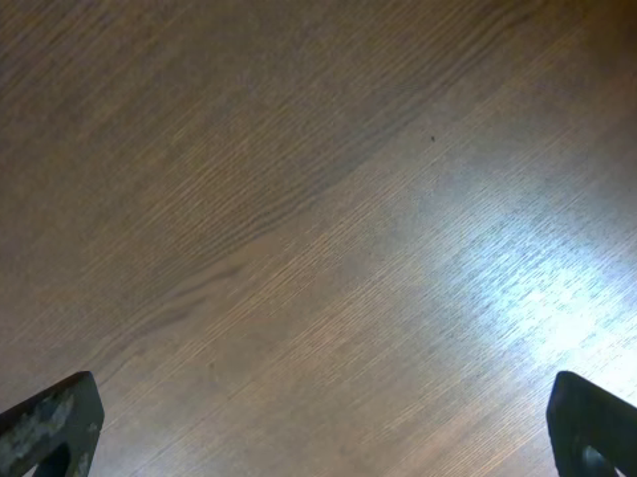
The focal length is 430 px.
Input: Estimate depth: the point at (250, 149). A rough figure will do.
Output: Approx. 30 centimetres
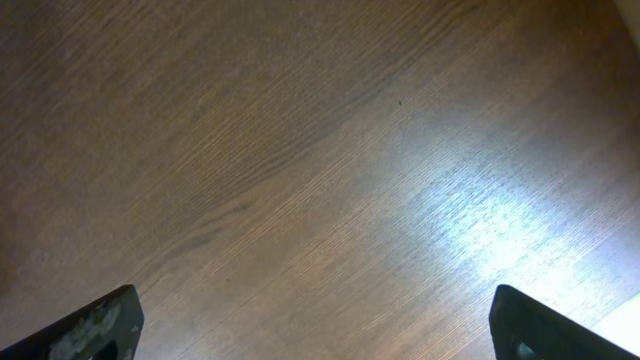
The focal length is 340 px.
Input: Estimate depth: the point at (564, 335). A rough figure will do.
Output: Approx. 7 centimetres
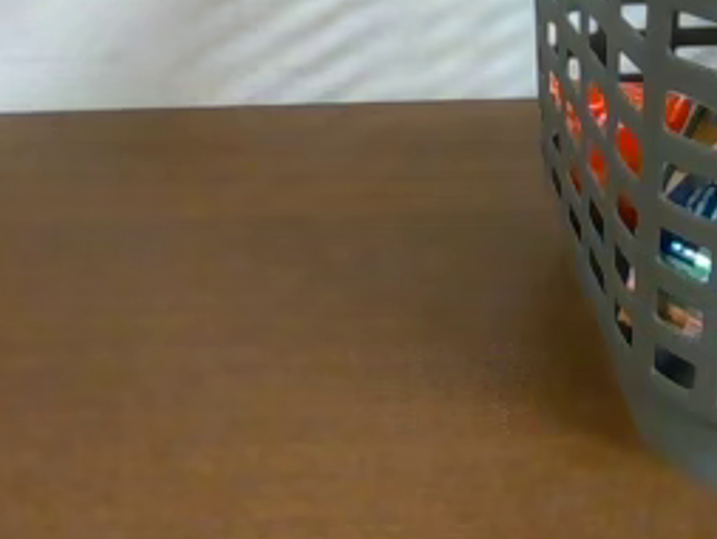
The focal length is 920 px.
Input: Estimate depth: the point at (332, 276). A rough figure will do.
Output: Approx. 45 centimetres
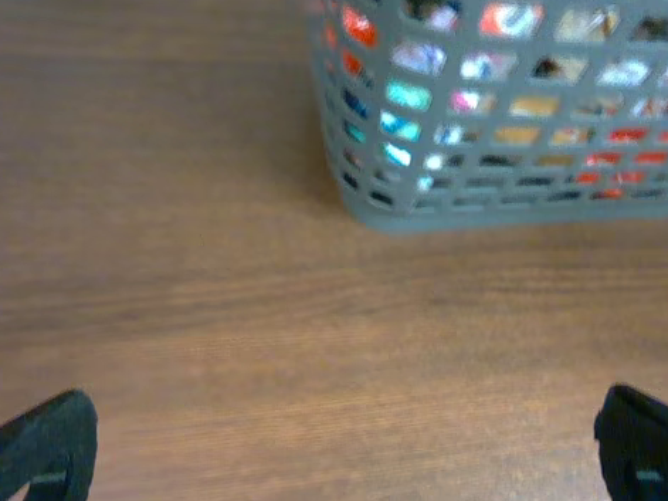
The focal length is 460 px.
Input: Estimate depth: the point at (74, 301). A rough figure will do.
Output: Approx. 30 centimetres
